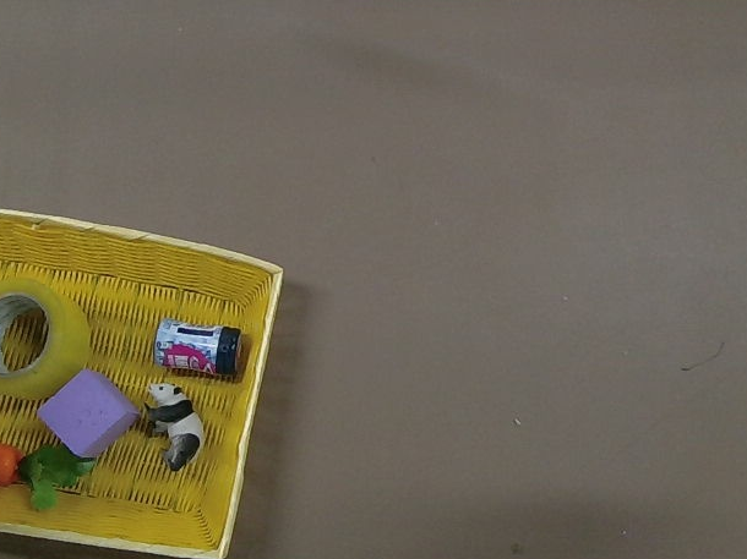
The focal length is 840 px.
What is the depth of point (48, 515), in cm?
79.3
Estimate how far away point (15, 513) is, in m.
0.795
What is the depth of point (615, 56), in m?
0.927
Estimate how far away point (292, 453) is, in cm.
85.9
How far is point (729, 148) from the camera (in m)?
0.907
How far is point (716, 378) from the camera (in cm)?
87.9
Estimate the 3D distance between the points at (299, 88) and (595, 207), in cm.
34.7
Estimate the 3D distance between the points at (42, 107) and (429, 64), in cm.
42.1
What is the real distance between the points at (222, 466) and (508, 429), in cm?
29.2
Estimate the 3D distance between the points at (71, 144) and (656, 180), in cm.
62.9
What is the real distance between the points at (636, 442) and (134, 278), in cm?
54.6
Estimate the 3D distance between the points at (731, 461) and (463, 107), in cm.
46.8
